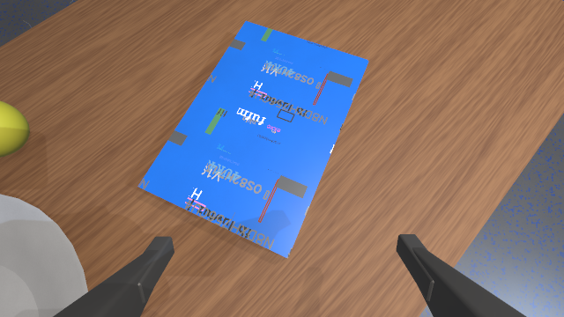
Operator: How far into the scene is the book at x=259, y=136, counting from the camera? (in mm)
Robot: 193 millimeters
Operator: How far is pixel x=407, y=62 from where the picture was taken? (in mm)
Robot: 242 millimeters
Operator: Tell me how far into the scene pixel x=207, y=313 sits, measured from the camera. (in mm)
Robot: 174 millimeters
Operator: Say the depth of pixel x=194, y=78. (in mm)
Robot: 242 millimeters
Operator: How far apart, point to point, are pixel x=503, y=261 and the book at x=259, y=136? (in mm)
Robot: 195 millimeters
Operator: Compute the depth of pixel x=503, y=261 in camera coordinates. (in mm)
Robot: 180 millimeters
